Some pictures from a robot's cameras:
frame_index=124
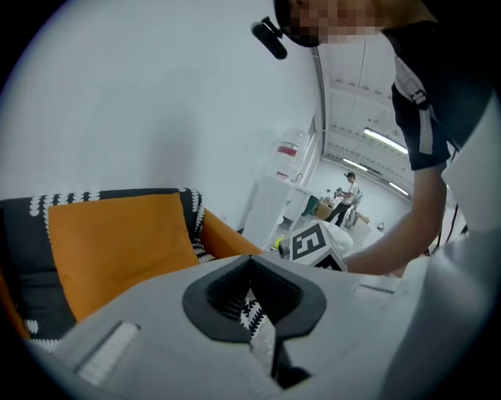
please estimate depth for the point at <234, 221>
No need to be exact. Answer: About 110cm.
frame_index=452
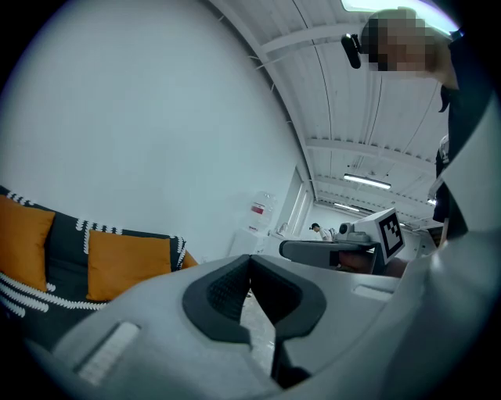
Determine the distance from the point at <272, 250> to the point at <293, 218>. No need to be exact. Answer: About 178cm.
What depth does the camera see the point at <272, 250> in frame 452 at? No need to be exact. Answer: About 208cm.
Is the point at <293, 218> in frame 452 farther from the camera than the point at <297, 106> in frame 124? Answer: Yep.
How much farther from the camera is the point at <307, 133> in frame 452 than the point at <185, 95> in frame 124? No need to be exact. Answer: 179cm.
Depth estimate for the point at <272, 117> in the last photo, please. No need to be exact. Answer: About 154cm.
